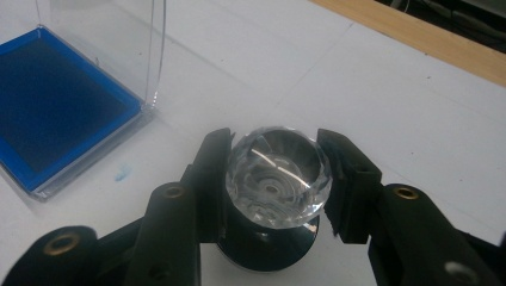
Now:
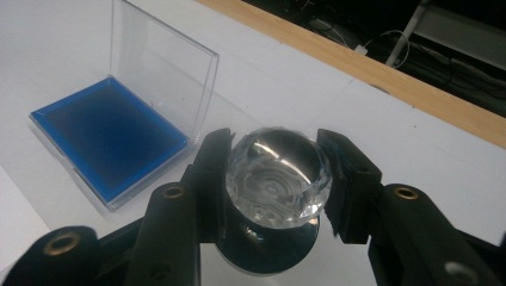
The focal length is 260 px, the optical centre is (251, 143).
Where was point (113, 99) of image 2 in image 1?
[46, 55]
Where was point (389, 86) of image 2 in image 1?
[395, 32]
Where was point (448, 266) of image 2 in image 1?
on the gripper
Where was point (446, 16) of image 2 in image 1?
out of view
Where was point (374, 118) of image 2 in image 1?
[379, 69]
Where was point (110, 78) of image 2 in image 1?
[41, 28]
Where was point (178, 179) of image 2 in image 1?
[133, 154]
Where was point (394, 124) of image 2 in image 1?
[403, 76]
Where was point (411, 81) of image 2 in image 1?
[420, 26]
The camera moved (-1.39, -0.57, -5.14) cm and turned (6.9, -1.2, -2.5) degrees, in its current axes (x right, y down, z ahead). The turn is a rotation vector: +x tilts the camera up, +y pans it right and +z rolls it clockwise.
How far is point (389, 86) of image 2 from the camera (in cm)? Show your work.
Same point in image 1: (395, 32)
Lens distortion: small
With the camera's turn undone = (395, 32) rotated by (-6.9, 1.2, 2.5) degrees = (400, 72)
Shift in y = 72 - 86 = -14 px
Pixels from centre = 72 - 143 = -71 px
Depth = (focal length * move down - pixels from centre * move ahead) / shift = (260 * (-0.57) - (-71) * (-5.14)) / (-14) = (-148.2 - 364.94) / (-14) = -513.14 / (-14) = 36.7 cm
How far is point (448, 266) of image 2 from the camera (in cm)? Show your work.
Same point in image 1: it moves with the camera, so can't triangulate
Depth by eye ≈ 4.9 cm
